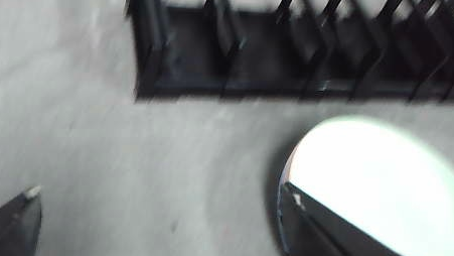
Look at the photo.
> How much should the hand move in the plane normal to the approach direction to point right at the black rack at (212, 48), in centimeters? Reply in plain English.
You'd move 5.3 centimeters right and 5.7 centimeters down.
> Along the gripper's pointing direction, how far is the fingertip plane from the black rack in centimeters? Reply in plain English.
36.0 centimeters in the pointing direction.
